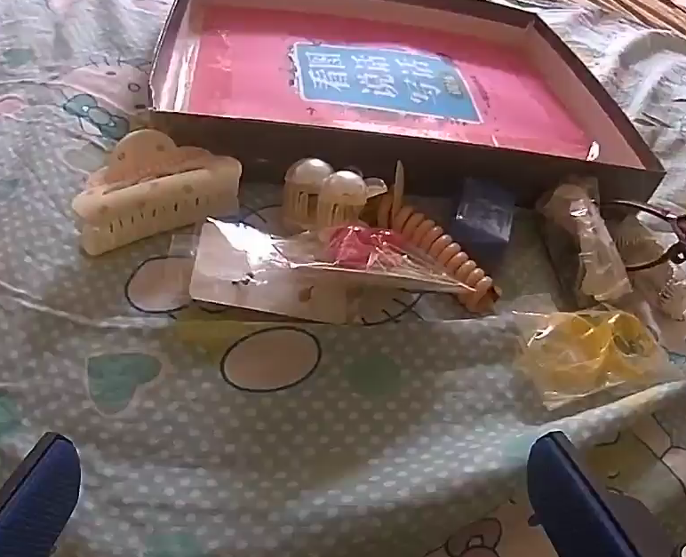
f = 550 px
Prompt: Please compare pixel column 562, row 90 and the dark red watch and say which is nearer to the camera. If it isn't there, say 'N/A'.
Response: N/A

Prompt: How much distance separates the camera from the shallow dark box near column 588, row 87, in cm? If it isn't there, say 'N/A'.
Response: Approx. 37.4 cm

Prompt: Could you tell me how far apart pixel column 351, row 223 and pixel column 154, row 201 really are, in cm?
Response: Approx. 8.4 cm

